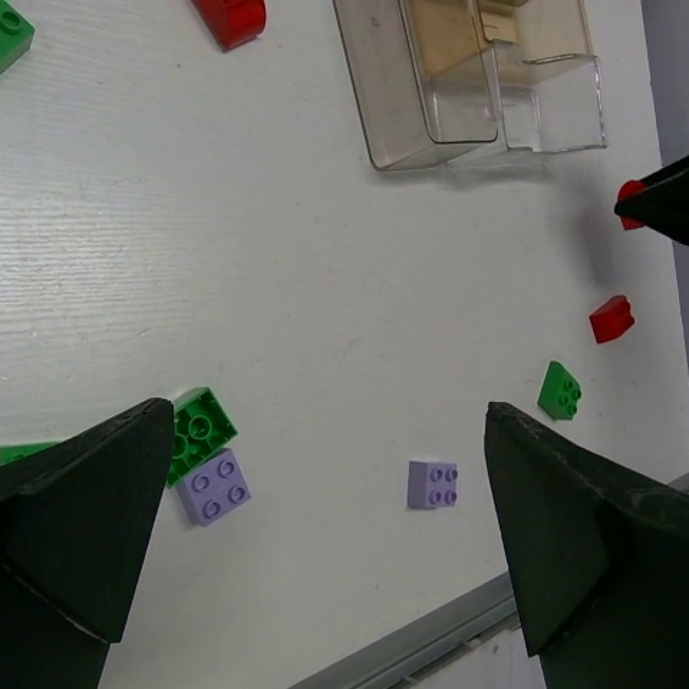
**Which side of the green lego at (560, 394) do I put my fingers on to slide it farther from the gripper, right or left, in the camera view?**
Left.

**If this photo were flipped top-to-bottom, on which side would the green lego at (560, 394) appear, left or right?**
Right.

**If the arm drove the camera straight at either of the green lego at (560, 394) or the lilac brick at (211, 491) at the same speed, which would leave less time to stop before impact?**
The lilac brick.

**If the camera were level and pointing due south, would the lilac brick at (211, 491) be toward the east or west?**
East.

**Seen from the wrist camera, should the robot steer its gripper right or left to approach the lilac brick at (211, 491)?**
Left.

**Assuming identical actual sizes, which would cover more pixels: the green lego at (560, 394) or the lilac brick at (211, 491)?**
The lilac brick.

